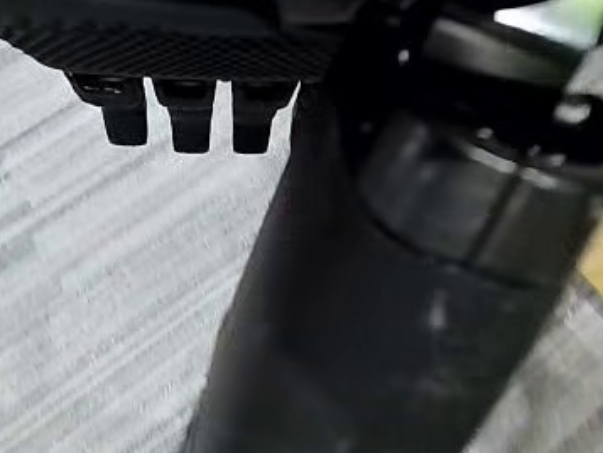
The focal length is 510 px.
1. How far is point column 112, row 217 from where the picture was taken?
about 647 mm
2. Nearer to camera: point column 105, row 169, or point column 129, row 436?
point column 129, row 436
3. How far is point column 7, row 56 from me, looking through this camera?
about 709 mm
4. Which sits in front relative to the camera, point column 303, row 289 or point column 58, row 207?
point column 303, row 289
5. Can you tell how far point column 244, row 352 is from the camera?
about 71 mm
6. Can you measure point column 112, row 217 to point column 303, row 289?
about 635 mm
7. Find the real distance, not the image one, between point column 7, row 56 and point column 58, row 207.
about 261 mm
